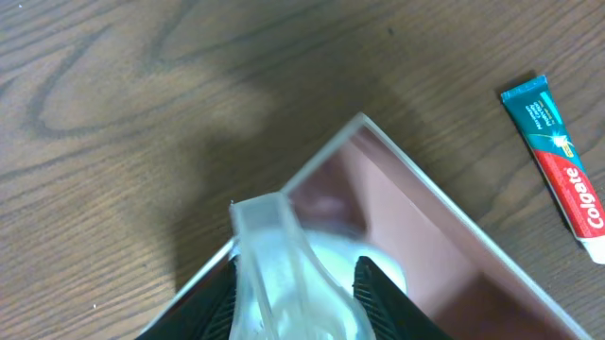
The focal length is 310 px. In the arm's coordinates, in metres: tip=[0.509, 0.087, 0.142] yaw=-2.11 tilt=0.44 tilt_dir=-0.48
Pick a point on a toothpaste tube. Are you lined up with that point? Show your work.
Toothpaste tube: pixel (527, 100)
Where the gripper would land: (305, 216)
Error right in the picture: about 0.167 m
Error up in the picture: about 0.088 m
Picture right, in the arm's axes = (cos(yaw), sin(yaw)) = (cos(-2.11), sin(-2.11)) = (-0.513, -0.858)
Picture up, in the arm's axes = (-sin(yaw), cos(yaw)) = (0.858, -0.513)
Move = error right * picture right + error up * picture up = 0.167 * (-0.513, -0.858) + 0.088 * (0.858, -0.513) = (-0.010, -0.188) m
Goal = tip + move = (0.509, 0.087) + (-0.010, -0.188) = (0.499, -0.101) m
Length of the move = sqrt((-0.010)^2 + (-0.188)^2) = 0.188 m
Lined up (within 0.02 m)? 0.188 >= 0.02, so no
